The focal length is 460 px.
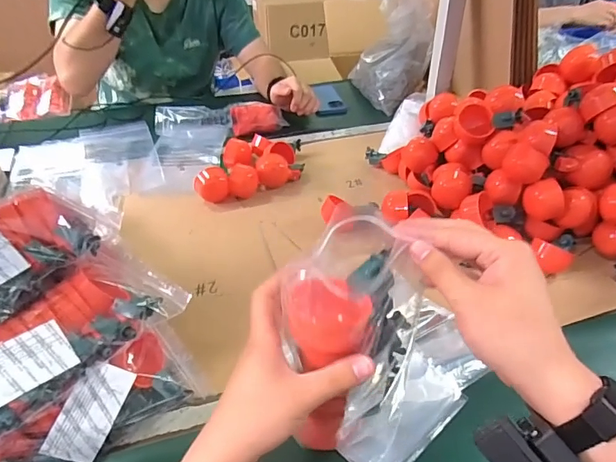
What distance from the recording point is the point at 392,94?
1.152 meters

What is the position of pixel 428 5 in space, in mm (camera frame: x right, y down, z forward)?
(288, -529, 1124)

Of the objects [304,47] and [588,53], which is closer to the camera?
[588,53]

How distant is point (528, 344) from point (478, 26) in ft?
2.980

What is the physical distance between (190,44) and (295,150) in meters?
0.553

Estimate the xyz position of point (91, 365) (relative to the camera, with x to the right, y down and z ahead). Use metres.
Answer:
(-0.222, 0.140, 0.469)

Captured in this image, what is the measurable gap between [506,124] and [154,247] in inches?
23.57

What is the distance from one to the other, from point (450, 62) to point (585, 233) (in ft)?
1.665

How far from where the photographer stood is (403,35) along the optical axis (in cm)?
119.0

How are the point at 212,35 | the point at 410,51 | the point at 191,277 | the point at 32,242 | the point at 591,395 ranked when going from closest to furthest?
the point at 591,395 → the point at 32,242 → the point at 191,277 → the point at 410,51 → the point at 212,35

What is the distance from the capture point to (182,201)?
0.870m

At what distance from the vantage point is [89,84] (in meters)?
1.091

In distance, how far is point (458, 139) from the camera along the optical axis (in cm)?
77.7

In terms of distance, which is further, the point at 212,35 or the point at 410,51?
the point at 212,35

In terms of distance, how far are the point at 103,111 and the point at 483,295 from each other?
3.756 feet

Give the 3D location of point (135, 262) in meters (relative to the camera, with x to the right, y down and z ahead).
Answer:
(-0.213, 0.041, 0.575)

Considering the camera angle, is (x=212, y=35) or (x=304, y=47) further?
(x=304, y=47)

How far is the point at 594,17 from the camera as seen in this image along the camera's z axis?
125.4 centimetres

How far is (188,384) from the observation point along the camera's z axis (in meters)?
0.531

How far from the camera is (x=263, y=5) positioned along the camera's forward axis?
8.280 ft

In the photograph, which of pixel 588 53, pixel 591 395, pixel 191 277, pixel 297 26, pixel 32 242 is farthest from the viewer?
pixel 297 26

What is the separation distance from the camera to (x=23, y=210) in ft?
1.612

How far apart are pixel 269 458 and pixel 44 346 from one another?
0.244m
